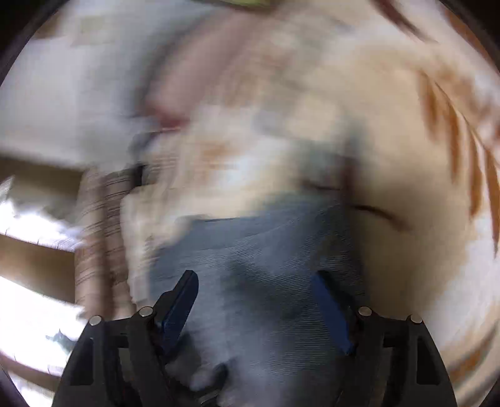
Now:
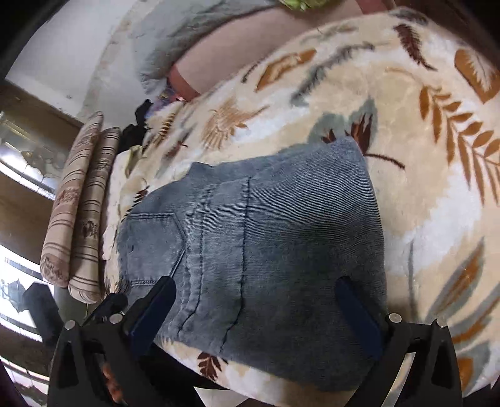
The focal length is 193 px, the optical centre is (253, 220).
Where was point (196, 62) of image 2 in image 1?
[166, 92]
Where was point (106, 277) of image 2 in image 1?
hidden
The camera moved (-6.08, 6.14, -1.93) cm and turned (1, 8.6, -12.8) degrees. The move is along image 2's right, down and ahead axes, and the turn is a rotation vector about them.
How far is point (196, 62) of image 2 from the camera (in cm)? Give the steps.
Same point in image 1: (166, 92)
Lens distortion: too large to triangulate
Estimated depth ≈ 44.8 cm
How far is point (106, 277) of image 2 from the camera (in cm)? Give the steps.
Same point in image 1: hidden, so can't triangulate
Estimated depth ≈ 44.4 cm
